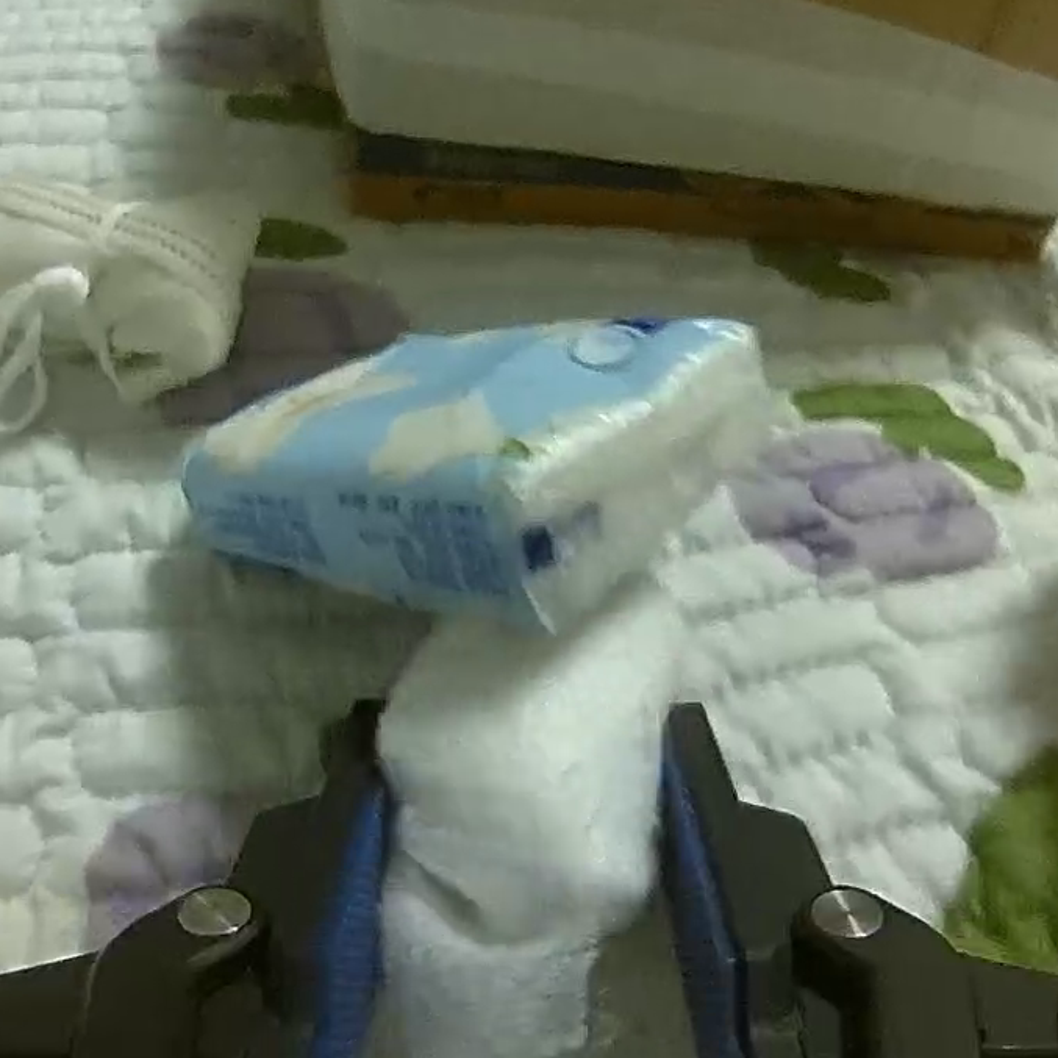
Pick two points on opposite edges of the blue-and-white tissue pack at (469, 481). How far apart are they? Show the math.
Physical span ≈ 7.6 cm
Endpoints: (183, 494), (730, 470)
Span in pixels = √((730 - 183)² + (494 - 470)²) = 548 px
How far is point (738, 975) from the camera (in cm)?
7.3
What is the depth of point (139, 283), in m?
0.150
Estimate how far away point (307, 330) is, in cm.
17.8
